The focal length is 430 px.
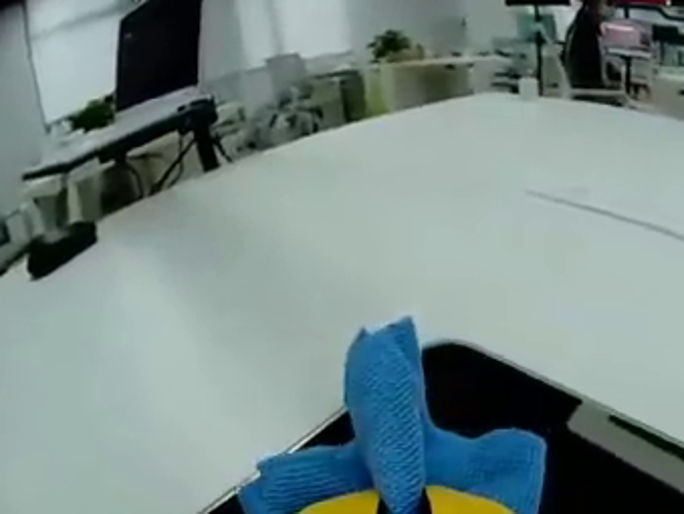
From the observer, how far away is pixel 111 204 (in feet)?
9.389

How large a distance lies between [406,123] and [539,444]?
0.658 meters

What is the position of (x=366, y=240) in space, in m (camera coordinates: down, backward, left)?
(-0.012, -0.308, -0.017)

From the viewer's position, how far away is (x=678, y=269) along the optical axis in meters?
0.207

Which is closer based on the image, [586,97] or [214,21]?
[586,97]

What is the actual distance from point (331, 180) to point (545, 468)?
0.381 metres

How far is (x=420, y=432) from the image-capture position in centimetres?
11.4

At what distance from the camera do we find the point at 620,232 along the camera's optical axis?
258 mm

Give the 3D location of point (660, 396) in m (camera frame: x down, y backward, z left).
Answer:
(0.055, -0.133, -0.131)

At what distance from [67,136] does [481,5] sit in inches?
209.64

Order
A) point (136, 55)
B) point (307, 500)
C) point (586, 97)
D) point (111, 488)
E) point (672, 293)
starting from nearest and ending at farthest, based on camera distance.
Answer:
point (307, 500) < point (111, 488) < point (672, 293) < point (136, 55) < point (586, 97)

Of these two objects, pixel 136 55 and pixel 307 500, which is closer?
pixel 307 500

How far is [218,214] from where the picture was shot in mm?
430

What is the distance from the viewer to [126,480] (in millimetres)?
147

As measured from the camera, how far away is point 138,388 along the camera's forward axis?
20.2cm

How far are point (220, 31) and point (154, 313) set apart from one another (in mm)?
4792

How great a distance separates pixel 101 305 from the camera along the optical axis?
0.300 metres
